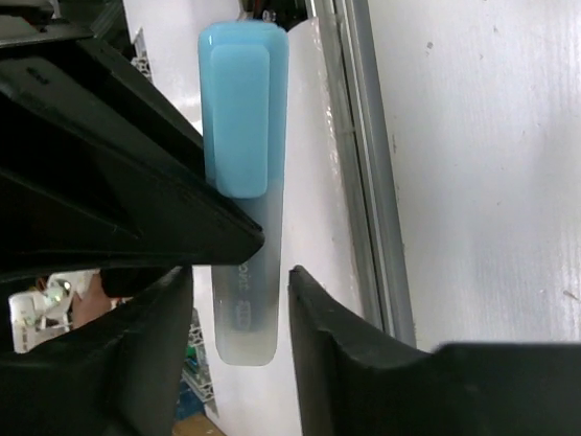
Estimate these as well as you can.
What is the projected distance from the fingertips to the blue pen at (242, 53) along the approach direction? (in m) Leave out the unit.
0.010
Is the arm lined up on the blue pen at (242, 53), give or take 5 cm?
No
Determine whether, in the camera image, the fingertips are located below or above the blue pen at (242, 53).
Below
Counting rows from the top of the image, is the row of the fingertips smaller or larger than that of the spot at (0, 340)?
Smaller
